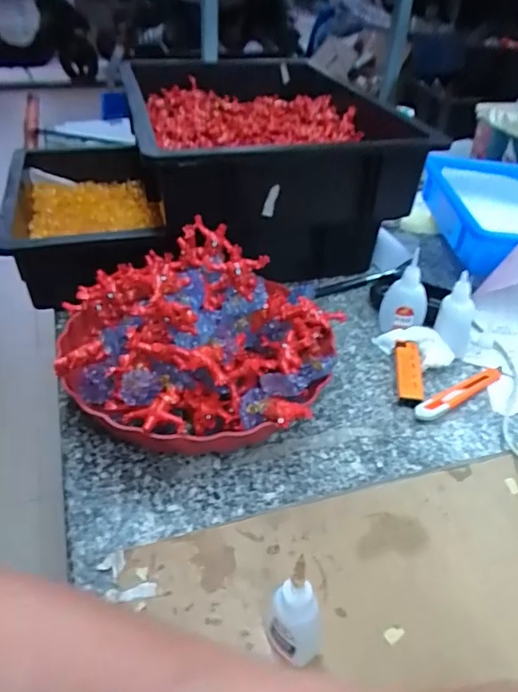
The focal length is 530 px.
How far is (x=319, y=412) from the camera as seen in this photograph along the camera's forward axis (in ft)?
1.612

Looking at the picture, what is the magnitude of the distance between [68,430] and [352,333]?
312 millimetres

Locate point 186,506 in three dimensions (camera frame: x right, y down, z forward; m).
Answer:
(-0.055, 0.122, 0.406)

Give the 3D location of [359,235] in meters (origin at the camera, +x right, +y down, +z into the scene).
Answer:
(0.119, -0.129, 0.627)

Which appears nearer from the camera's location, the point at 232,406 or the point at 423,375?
the point at 232,406

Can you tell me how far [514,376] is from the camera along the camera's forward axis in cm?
53.8

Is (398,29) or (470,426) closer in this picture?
(470,426)

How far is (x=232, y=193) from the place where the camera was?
555 millimetres

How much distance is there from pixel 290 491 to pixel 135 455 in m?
0.131

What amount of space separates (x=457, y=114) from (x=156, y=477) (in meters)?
1.018

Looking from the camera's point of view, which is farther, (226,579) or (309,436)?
(309,436)

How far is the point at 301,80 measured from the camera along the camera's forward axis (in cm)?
86.6

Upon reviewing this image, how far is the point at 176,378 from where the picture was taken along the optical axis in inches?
16.09

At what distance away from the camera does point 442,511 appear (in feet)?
1.315

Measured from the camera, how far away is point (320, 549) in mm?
368

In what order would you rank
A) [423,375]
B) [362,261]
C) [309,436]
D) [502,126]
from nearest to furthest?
1. [309,436]
2. [423,375]
3. [362,261]
4. [502,126]

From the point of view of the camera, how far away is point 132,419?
1.322 ft

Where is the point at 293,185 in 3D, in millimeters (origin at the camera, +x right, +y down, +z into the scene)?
(34, -159, 529)

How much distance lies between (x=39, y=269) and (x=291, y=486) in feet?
1.123

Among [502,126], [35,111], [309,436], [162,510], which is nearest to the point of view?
[162,510]

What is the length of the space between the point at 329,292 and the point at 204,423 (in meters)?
0.290

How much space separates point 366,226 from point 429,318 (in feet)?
0.421

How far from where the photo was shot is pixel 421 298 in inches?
21.95
